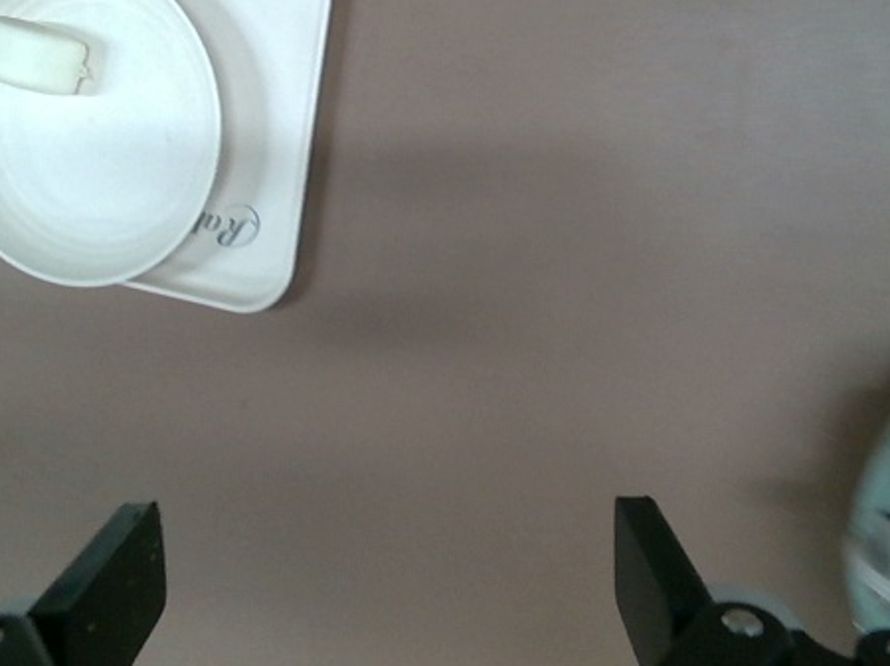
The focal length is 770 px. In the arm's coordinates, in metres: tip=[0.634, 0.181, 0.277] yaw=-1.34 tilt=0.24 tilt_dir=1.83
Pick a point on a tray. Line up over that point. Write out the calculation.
Tray: at (273, 16)
Going straight down, the gripper lands at: (533, 279)
Gap right in the picture ~ -0.149 m
Gap up in the picture ~ 0.150 m
Picture right, in the arm's axes = (cos(yaw), sin(yaw)) = (cos(-1.34), sin(-1.34)) = (0.229, -0.973)
Picture up, in the arm's axes = (-sin(yaw), cos(yaw)) = (0.973, 0.229)
Move = gap right * picture right + gap up * picture up = -0.149 * (0.229, -0.973) + 0.150 * (0.973, 0.229) = (0.112, 0.179) m
Target = tip + move = (0.634, 0.181) + (0.112, 0.179) = (0.746, 0.360) m
Length of the move = sqrt(0.112**2 + 0.179**2) = 0.211 m
Lined up already (within 0.02 m)? 0.211 >= 0.02, so no
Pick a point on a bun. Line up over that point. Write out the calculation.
Bun: at (32, 54)
Going straight down, the gripper lands at: (533, 279)
Gap right in the picture ~ -0.297 m
Gap up in the picture ~ 0.134 m
Picture right, in the arm's axes = (cos(yaw), sin(yaw)) = (cos(-1.34), sin(-1.34)) = (0.229, -0.973)
Picture up, in the arm's axes = (-sin(yaw), cos(yaw)) = (0.973, 0.229)
Move = gap right * picture right + gap up * picture up = -0.297 * (0.229, -0.973) + 0.134 * (0.973, 0.229) = (0.062, 0.320) m
Target = tip + move = (0.634, 0.181) + (0.062, 0.320) = (0.696, 0.501) m
Length of the move = sqrt(0.062**2 + 0.320**2) = 0.326 m
Lined up already (within 0.02 m)? 0.326 >= 0.02, so no
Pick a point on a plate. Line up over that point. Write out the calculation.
Plate: at (89, 163)
Going straight down, the gripper lands at: (533, 279)
Gap right in the picture ~ -0.278 m
Gap up in the picture ~ 0.067 m
Picture right, in the arm's axes = (cos(yaw), sin(yaw)) = (cos(-1.34), sin(-1.34)) = (0.229, -0.973)
Picture up, in the arm's axes = (-sin(yaw), cos(yaw)) = (0.973, 0.229)
Move = gap right * picture right + gap up * picture up = -0.278 * (0.229, -0.973) + 0.067 * (0.973, 0.229) = (0.002, 0.286) m
Target = tip + move = (0.634, 0.181) + (0.002, 0.286) = (0.636, 0.467) m
Length of the move = sqrt(0.002**2 + 0.286**2) = 0.286 m
Lined up already (within 0.02 m)? 0.286 >= 0.02, so no
